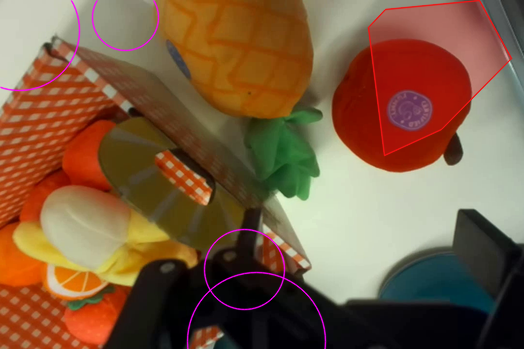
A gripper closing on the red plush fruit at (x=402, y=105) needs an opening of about 70 millimeters.
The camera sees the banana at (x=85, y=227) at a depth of 233 millimeters.
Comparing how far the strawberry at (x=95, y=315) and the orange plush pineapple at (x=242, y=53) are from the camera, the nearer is the orange plush pineapple.
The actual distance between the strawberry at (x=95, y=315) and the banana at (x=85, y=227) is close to 118 millimeters.
